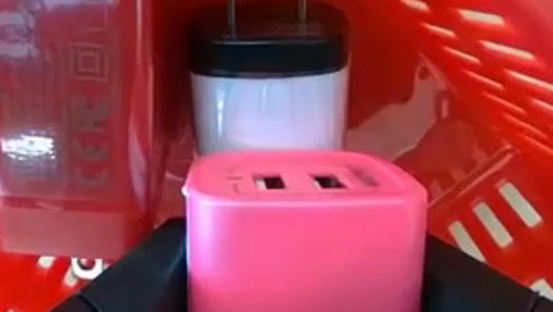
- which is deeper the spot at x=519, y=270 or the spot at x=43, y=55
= spot at x=519, y=270
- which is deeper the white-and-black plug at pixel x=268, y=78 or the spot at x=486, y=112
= spot at x=486, y=112
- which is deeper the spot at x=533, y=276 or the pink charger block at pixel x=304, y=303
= spot at x=533, y=276
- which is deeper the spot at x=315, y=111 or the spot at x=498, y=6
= spot at x=315, y=111
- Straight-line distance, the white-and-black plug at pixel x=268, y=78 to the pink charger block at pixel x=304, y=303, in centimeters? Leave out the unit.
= 3.8
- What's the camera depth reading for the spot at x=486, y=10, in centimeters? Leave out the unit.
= 8.5
